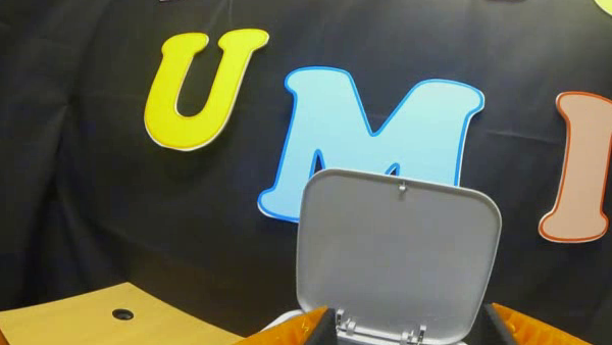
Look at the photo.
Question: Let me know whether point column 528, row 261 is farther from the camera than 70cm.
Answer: No.

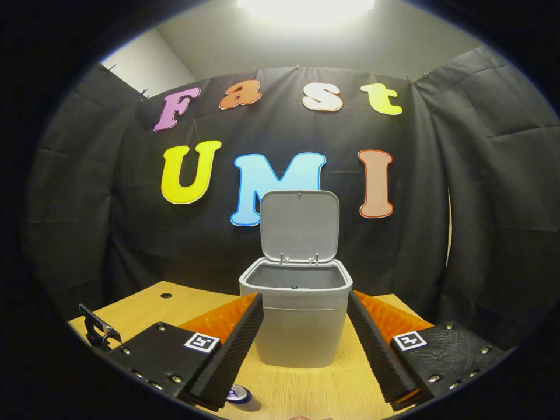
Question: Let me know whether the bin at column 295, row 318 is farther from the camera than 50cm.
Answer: No.

